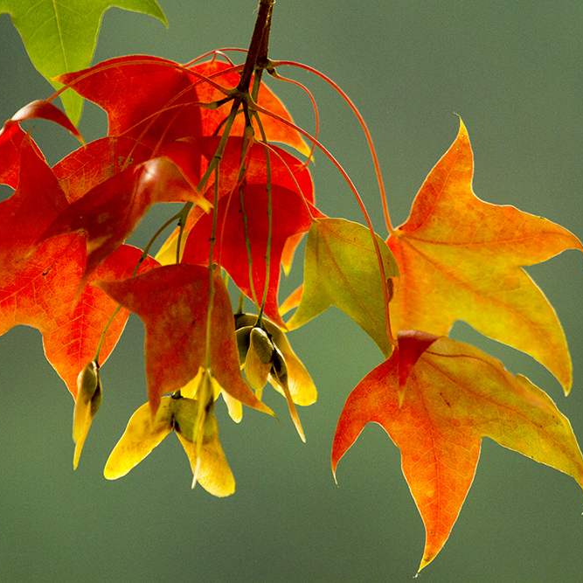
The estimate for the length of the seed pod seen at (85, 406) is 2.7 centimeters.
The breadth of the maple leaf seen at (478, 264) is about 7.2 centimeters.
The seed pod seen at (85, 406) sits 24.0 centimeters from the camera.
